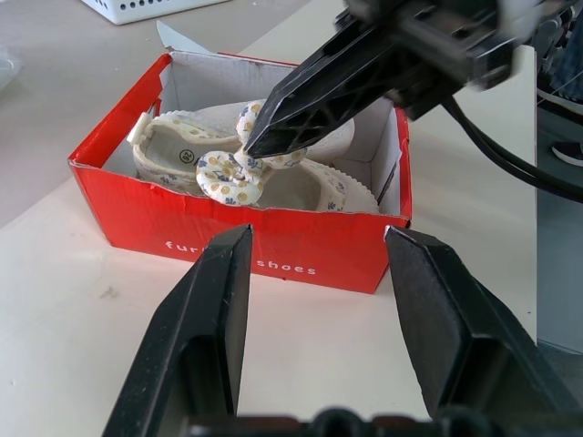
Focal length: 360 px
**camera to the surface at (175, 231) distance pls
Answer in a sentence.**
Its depth is about 8.1 inches.

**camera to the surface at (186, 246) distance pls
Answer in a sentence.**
Its depth is about 8.5 inches.

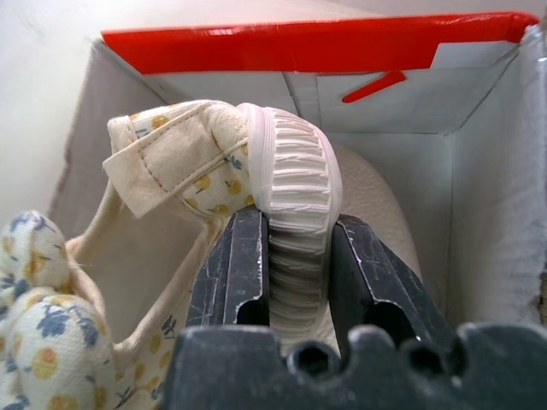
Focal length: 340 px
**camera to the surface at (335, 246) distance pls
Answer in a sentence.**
Its depth is about 3.1 inches.

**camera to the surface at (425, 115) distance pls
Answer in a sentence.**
Its depth is about 6.6 inches.

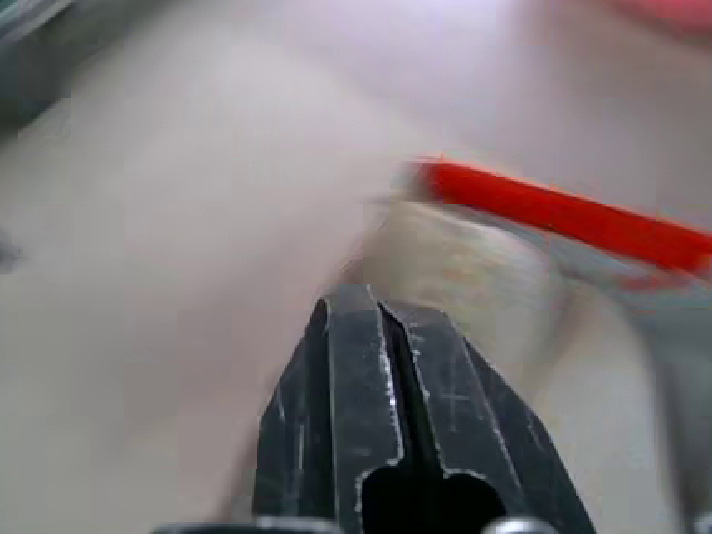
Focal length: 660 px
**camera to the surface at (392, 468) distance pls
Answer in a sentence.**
Its depth is about 2.5 inches.

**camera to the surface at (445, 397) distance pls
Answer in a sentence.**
Its depth is about 2.8 inches.

